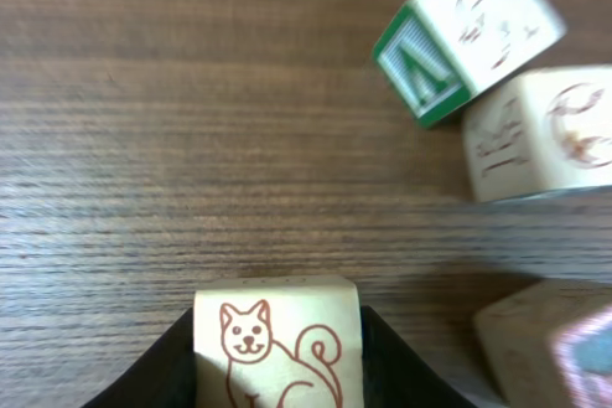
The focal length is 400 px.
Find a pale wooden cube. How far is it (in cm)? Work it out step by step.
Location: (556, 139)
Opposite edges: (547, 68), (564, 190)
Apparent size = √((564 - 547)² + (190 - 68)²) = 123 px
Real size ≈ 3.1 cm
Depth = focal length × real size / apparent size = 400 × 3.1 / 123 = 10.1 cm
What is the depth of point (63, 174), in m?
0.116
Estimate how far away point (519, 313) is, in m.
0.108
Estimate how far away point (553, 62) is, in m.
0.140
